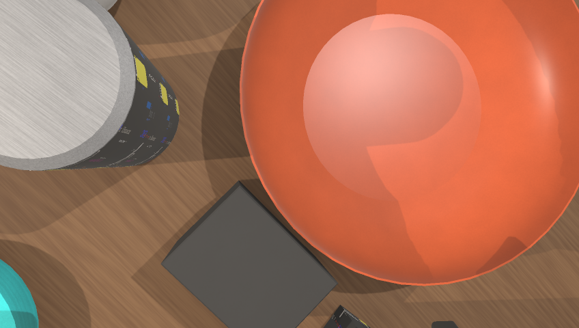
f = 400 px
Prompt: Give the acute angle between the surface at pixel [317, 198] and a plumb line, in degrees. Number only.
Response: 56

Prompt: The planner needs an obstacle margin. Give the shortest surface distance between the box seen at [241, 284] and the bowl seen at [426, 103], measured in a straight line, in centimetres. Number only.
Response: 0.4

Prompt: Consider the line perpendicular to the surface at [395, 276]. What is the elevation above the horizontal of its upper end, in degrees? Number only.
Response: 6

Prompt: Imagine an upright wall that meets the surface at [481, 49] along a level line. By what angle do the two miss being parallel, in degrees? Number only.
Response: 64

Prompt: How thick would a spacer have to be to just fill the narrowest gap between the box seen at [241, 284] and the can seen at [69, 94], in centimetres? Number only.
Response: 4.7

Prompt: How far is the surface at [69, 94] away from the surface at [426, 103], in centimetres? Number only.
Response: 22.3

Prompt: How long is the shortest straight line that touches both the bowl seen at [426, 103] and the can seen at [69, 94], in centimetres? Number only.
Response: 3.8

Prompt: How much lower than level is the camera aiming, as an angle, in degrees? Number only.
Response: 82

